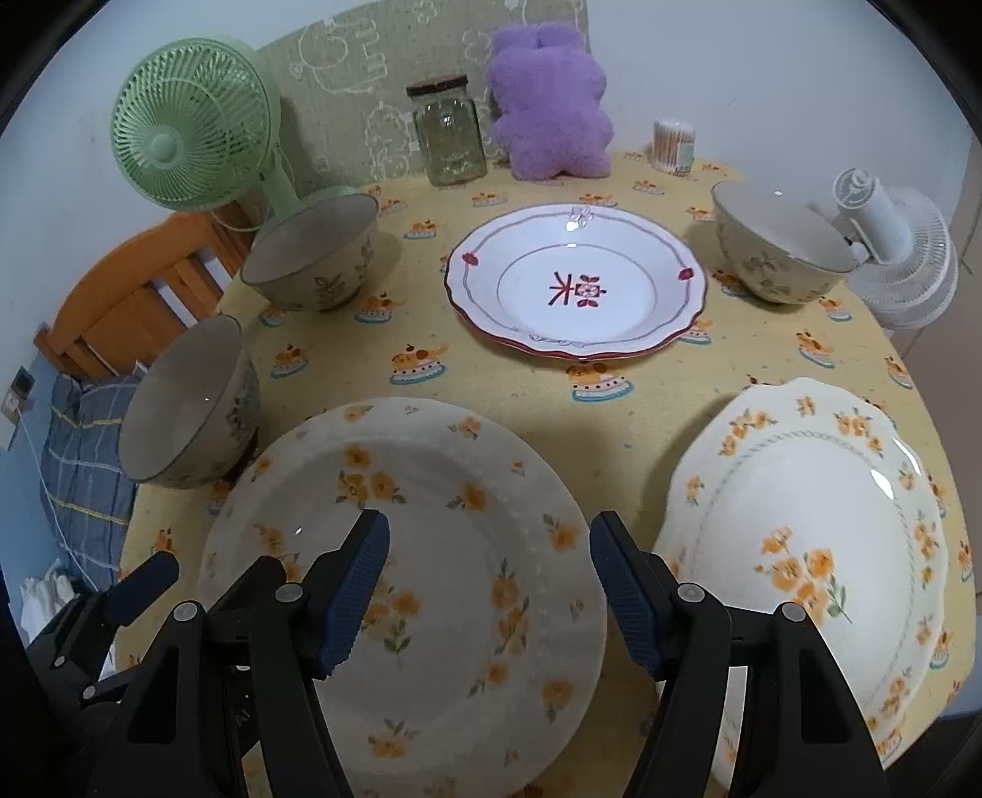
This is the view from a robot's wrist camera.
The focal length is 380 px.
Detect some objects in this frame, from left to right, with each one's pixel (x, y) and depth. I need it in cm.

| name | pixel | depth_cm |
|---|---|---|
| floral ceramic bowl | [194, 414] | 22.0 |
| floral ceramic bowl | [297, 240] | 28.4 |
| glass jar | [445, 118] | 31.4 |
| white floral plate | [475, 658] | 14.0 |
| white floral plate | [568, 281] | 25.9 |
| cotton swab container | [673, 142] | 32.8 |

